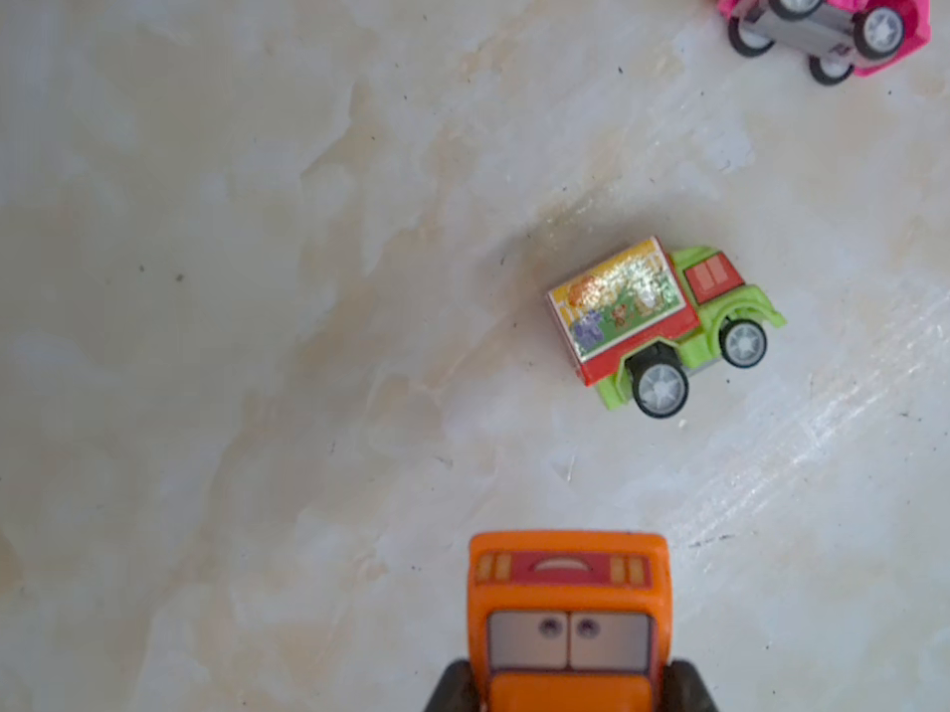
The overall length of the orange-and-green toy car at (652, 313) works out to 4.4cm.
